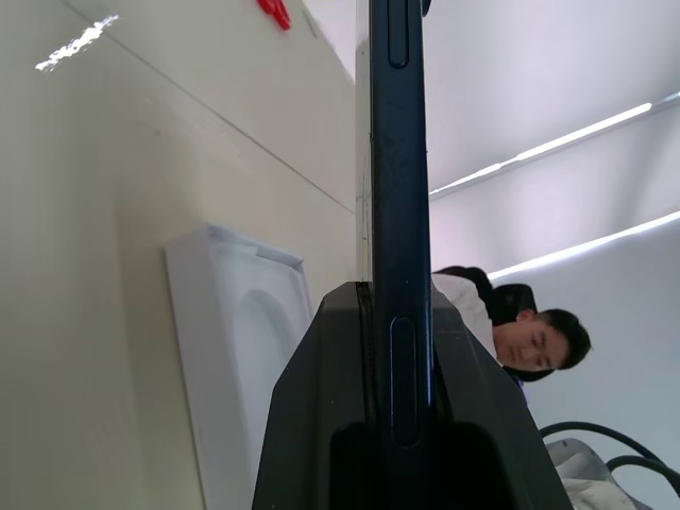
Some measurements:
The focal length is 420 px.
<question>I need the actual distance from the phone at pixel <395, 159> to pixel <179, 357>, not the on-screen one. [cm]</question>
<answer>17 cm</answer>
